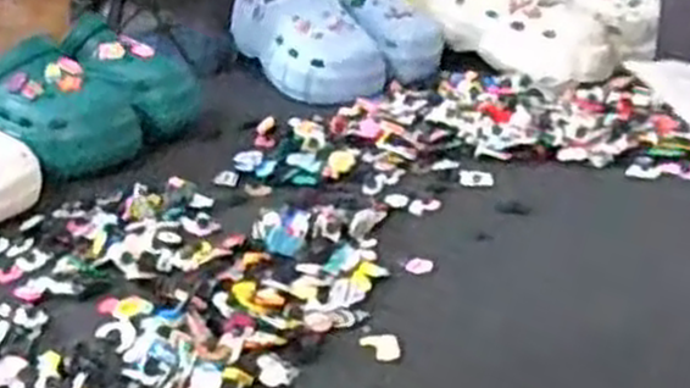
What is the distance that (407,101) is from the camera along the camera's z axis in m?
1.157

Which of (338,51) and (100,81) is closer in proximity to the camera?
(100,81)

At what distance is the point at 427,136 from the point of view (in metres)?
1.072

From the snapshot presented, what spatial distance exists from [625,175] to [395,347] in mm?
403

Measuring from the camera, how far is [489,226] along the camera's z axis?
3.013 feet

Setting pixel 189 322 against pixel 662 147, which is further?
pixel 662 147

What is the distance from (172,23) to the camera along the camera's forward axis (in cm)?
133.3

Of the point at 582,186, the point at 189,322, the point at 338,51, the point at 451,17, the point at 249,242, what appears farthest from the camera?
the point at 451,17

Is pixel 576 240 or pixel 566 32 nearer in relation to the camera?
pixel 576 240

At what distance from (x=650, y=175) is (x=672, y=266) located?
6.82 inches

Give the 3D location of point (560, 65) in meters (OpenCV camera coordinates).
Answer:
(0.265, -0.161, 1.248)

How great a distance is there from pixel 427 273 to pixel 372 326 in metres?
0.102

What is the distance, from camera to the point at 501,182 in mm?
992

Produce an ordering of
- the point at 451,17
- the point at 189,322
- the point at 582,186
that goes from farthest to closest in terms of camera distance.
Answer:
1. the point at 451,17
2. the point at 582,186
3. the point at 189,322

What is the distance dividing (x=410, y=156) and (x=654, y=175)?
0.237 meters

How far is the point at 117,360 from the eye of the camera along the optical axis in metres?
0.665

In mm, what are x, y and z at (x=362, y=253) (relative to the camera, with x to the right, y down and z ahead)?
(14, 49, 829)

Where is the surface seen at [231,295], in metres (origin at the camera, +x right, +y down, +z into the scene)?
(-0.086, 0.076, 0.734)

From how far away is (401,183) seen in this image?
38.60 inches

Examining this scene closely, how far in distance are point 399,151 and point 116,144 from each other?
30.0cm

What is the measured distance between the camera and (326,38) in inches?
47.45

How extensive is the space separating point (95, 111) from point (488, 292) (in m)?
0.448

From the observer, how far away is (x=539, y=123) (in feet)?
3.559
